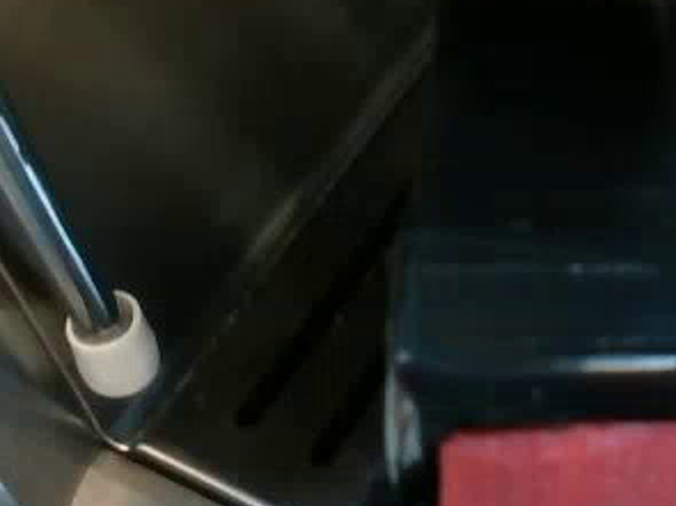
Query: Which of point 381,287 or the holder at 564,204 is the shorter distance from the camera?
Result: the holder at 564,204
Query: How far back from the lens is point 108,271? A rough figure will do.
Result: 0.24 metres
Query: i need the depth for the espresso machine at 223,67
A rough figure will do.
Result: 0.25 metres
Query: How far does point 354,436 lie from the point of view of this shot? A rough figure will do.
Result: 0.26 metres
Query: Please estimate how far the holder at 564,204 lies from the espresso machine at 223,67. A rough figure will do.
Result: 0.16 metres
Query: Is it the case that point 147,209 is closer to the camera than point 544,273? Yes or no?
Result: no
Query: Quick check: how far is point 544,273 from point 381,287? A rough figure will do.
Result: 0.19 metres
